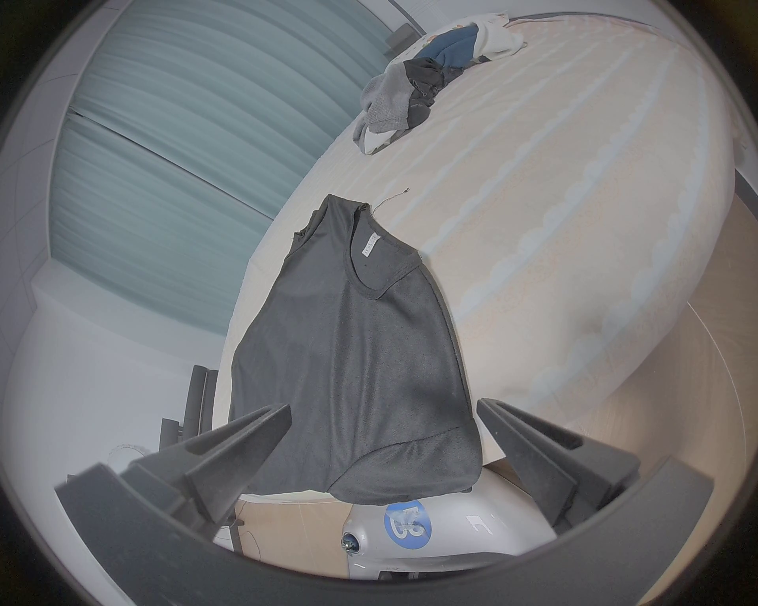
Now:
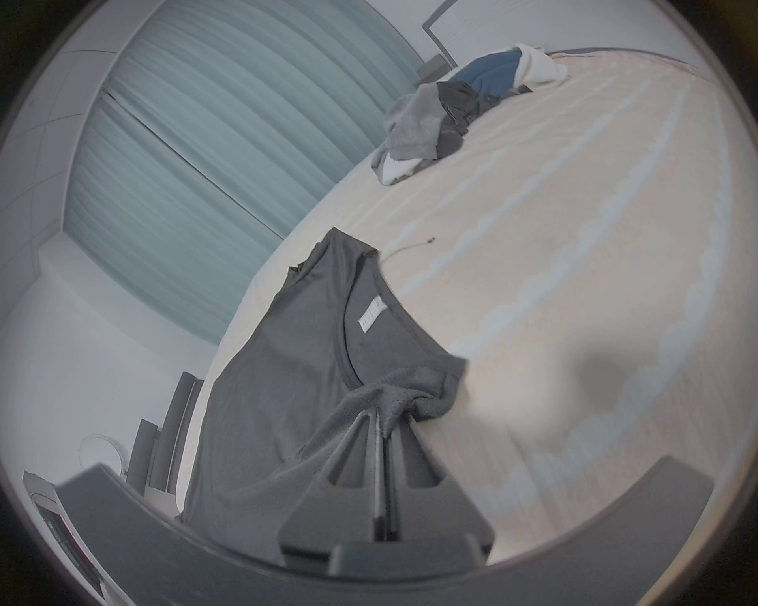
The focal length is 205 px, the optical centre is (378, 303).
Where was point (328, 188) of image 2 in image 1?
[311, 163]
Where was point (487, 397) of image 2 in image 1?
[444, 265]
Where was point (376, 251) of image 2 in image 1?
[367, 205]
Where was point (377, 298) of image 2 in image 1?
[373, 234]
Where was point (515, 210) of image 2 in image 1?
[461, 162]
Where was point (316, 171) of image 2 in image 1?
[297, 149]
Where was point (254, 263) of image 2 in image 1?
[247, 247]
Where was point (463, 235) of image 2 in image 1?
[427, 183]
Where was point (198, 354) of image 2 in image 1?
[205, 345]
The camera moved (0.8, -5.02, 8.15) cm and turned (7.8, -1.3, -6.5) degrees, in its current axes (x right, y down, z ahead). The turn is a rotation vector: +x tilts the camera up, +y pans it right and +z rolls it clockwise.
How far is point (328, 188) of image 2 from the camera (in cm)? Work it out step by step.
Same point in image 1: (311, 163)
Lens distortion: too large to triangulate
Depth by eye: about 135.6 cm
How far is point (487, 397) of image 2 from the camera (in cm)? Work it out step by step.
Same point in image 1: (444, 265)
Lens distortion: too large to triangulate
Depth by eye: about 9.2 cm
